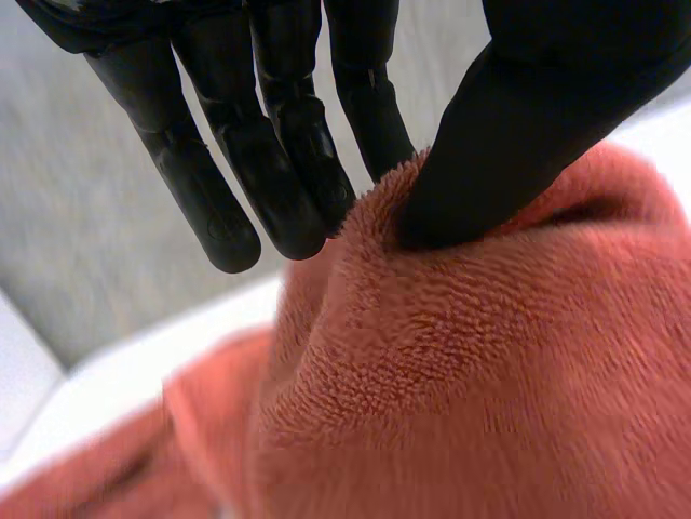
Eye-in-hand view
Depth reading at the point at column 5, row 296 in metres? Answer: 0.490 m
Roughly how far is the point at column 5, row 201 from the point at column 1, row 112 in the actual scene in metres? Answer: 0.094 m
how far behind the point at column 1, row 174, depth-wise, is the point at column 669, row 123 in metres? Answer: 0.090 m
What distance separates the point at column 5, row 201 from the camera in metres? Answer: 0.462 m
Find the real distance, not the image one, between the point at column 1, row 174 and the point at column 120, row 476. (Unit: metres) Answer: 0.386 m
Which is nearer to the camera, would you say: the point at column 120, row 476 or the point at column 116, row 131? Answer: the point at column 120, row 476
